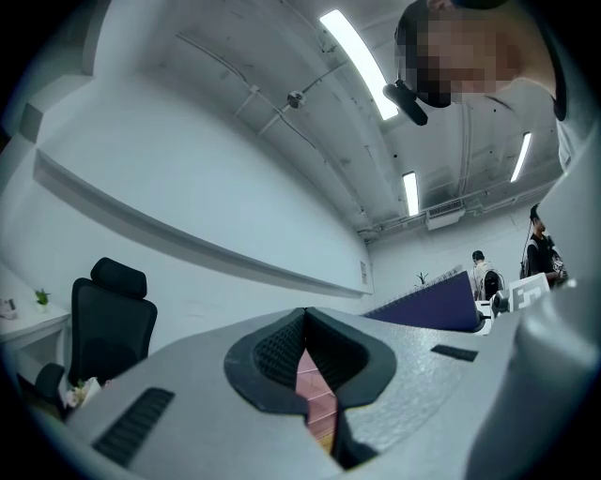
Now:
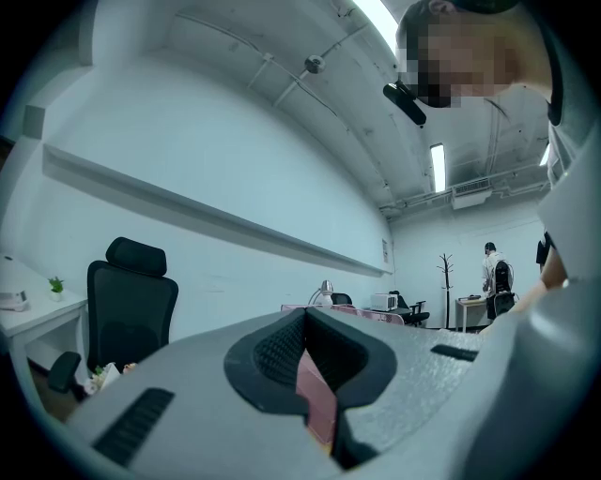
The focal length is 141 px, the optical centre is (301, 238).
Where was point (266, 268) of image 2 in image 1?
[243, 294]
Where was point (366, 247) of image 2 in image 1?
[345, 269]
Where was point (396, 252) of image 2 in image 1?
[375, 273]
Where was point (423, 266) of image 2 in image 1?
[402, 285]
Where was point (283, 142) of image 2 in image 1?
[263, 173]
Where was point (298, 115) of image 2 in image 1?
[280, 146]
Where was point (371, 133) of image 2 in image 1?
[348, 163]
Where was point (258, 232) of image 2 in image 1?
[236, 260]
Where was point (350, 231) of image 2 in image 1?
[327, 256]
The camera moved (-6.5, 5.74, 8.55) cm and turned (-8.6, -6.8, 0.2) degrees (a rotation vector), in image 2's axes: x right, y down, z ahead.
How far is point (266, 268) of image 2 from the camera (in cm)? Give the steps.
Same point in image 1: (243, 294)
Lens distortion: small
Without the rotation = (243, 294) rotated by (8.6, 6.8, -0.2) degrees = (264, 269)
Parallax in x = 264 - 266 = -2 px, too small to triangulate
Depth: about 117.6 cm
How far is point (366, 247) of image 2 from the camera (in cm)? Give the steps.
Same point in image 1: (345, 269)
Lens distortion: small
Without the rotation = (345, 269) rotated by (8.6, 6.8, -0.2) degrees = (363, 248)
Parallax in x = 363 - 366 = -3 px, too small to triangulate
Depth: about 238.8 cm
